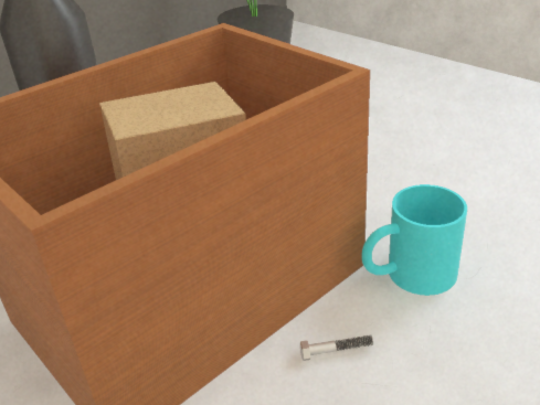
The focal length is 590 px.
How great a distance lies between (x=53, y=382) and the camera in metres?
0.525

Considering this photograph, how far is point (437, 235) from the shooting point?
533 millimetres

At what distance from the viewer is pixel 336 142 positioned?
50.1cm

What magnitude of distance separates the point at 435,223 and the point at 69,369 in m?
0.373

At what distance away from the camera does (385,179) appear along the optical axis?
75.1cm

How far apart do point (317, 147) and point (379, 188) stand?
26.9 centimetres

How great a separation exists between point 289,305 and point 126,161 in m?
0.202

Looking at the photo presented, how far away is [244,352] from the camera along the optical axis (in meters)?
0.531

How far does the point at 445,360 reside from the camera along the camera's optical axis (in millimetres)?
512

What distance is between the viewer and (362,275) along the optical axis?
0.607m

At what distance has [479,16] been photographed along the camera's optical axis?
0.977 metres

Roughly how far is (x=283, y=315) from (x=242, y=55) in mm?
265

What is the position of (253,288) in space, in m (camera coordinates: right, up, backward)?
(-0.014, -0.073, -0.502)

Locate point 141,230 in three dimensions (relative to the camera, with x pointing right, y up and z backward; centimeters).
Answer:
(-8.5, -1.8, -39.2)
